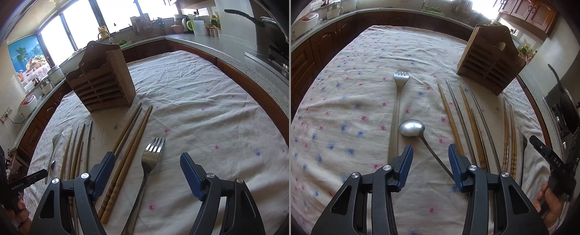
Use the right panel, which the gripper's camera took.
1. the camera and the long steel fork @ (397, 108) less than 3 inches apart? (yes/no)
No
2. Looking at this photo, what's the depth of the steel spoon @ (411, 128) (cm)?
15.2 centimeters
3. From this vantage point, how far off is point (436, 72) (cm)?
24.3 centimeters
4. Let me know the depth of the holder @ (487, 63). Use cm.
21.7 centimeters
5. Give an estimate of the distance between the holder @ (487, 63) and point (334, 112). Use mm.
328 millimeters
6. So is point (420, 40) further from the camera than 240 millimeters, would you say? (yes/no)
Yes
